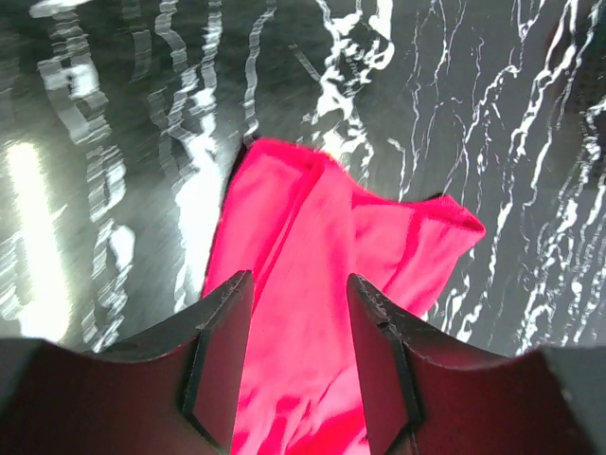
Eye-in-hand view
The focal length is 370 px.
From this vantage point, how far off is the point at [472, 62]? Roughly is fine.
31 centimeters

Measure the straight-line distance from the point at [172, 366] to the point at [119, 239]. Roughly is fine.
20 centimeters

What is the direct line distance between the point at [479, 99] and the point at [40, 386]? Roughly is fine.
36 centimeters

How far are the point at [472, 62] and the point at [303, 213] from each other? Roughly is fine.
19 centimeters

which one closer to camera, the point at [303, 213] or the point at [172, 366]?
The point at [172, 366]

